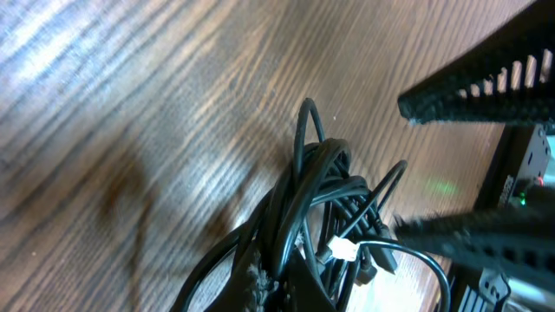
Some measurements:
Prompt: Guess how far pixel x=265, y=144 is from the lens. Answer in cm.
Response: 15.9 cm

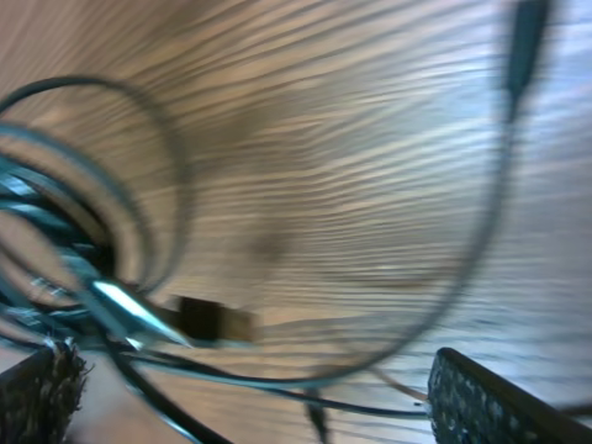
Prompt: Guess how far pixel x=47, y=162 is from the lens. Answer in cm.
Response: 34.0 cm

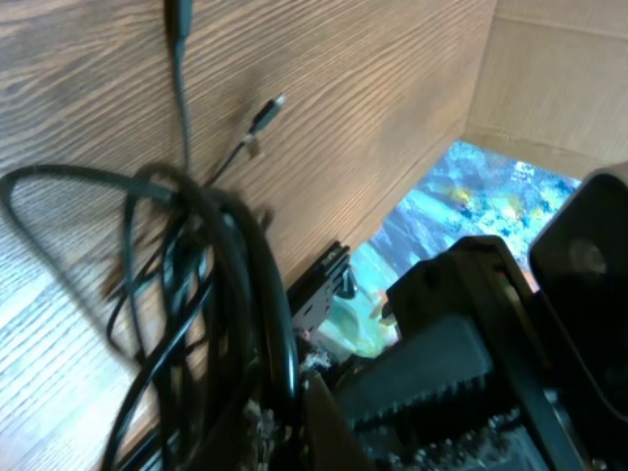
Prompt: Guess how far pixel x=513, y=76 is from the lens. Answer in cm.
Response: 68.1 cm

